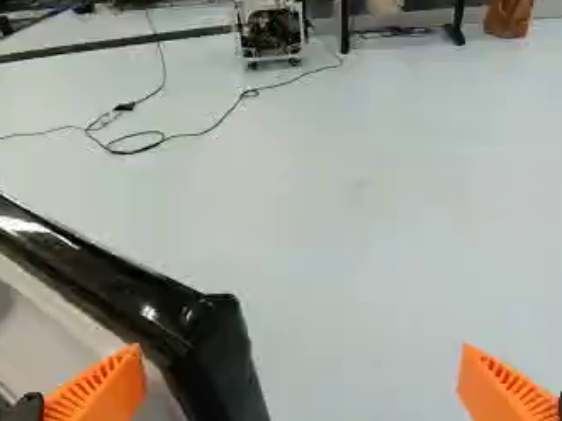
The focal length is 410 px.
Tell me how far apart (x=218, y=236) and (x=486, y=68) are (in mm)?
2326

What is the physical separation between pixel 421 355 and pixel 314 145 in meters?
1.343

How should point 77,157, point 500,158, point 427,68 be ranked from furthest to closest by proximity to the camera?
point 427,68 → point 77,157 → point 500,158

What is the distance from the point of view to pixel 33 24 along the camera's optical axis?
18.952 feet

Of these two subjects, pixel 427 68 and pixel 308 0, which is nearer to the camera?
pixel 427 68

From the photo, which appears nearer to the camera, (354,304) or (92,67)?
(354,304)

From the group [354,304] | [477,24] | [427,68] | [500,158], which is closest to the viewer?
[354,304]

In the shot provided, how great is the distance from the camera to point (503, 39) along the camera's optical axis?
3300 mm

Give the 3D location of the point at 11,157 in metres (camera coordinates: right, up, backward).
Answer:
(-1.526, 0.287, -2.448)

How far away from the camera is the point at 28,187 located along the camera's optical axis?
2.114m

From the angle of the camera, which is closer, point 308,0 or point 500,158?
point 500,158

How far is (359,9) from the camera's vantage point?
3.775 meters

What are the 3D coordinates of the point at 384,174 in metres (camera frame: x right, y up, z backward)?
(0.475, 0.156, -1.848)

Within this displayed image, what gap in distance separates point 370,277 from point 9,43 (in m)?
5.381

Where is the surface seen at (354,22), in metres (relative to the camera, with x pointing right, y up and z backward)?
(0.668, 1.649, -3.840)

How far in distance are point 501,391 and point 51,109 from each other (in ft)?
11.225

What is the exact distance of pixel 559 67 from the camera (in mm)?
2693

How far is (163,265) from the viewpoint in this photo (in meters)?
1.467

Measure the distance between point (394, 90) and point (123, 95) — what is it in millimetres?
1912

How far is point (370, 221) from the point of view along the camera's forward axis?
61.40 inches

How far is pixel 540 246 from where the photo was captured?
1334 mm

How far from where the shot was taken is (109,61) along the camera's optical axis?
393.7 cm

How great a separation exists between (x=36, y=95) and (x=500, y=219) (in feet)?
11.017
